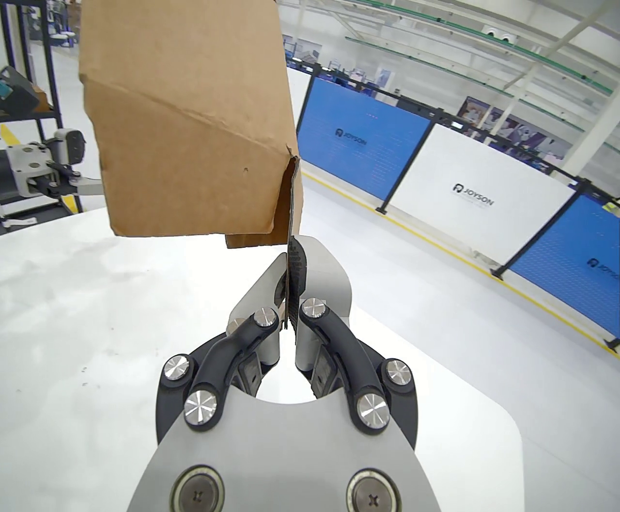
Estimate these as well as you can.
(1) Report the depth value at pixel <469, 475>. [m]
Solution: 0.33 meters
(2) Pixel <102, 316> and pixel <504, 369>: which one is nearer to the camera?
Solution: pixel <102, 316>
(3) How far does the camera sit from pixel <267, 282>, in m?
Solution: 0.11 meters
